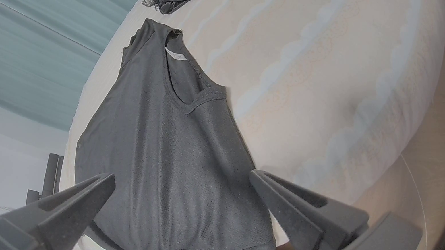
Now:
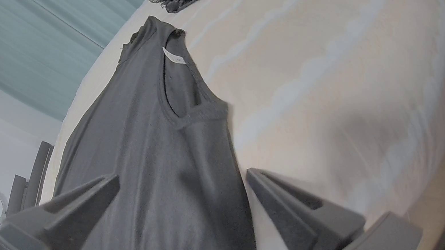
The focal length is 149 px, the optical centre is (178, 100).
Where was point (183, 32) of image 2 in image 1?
[180, 32]
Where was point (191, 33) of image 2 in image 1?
[187, 32]
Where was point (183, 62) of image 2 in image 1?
[184, 58]
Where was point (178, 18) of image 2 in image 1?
[173, 19]
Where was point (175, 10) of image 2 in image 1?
[169, 11]
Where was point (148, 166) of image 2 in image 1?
[166, 149]
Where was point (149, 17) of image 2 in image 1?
[146, 20]
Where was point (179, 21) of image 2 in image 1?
[174, 22]
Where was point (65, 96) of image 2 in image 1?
[68, 106]
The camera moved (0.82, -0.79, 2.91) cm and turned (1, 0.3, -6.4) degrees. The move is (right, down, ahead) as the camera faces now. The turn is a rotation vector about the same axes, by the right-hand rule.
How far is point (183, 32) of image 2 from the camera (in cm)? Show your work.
Match in image 1: (180, 32)
Lens distortion: small
Without the rotation = (180, 32) rotated by (-1, -0.3, 6.4) degrees = (187, 36)
Disparity in x = 187 - 183 = 4 px, too small to triangulate
Depth by eye: about 24.4 cm
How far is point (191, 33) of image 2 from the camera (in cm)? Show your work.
Match in image 1: (187, 32)
Lens distortion: small
Without the rotation = (187, 32) rotated by (-1, -0.3, 6.4) degrees = (193, 37)
Disparity in y = 37 - 33 = 4 px, too small to triangulate
Depth by eye: about 23.1 cm
